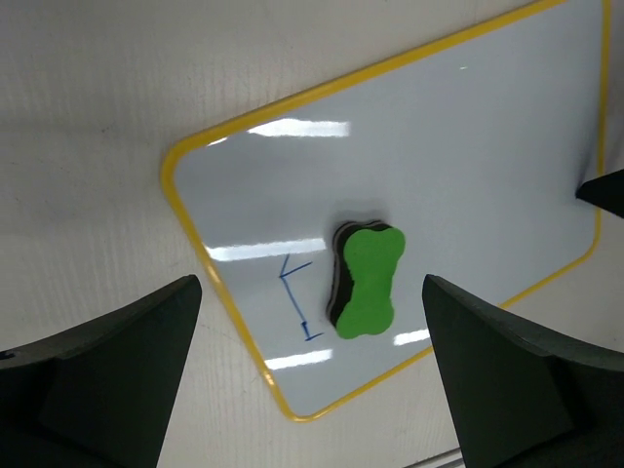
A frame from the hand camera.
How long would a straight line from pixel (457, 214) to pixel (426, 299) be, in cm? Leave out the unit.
12.8

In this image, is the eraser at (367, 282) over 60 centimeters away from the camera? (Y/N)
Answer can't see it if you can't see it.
N.

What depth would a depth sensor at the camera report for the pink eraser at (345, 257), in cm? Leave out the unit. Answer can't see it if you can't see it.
can't see it

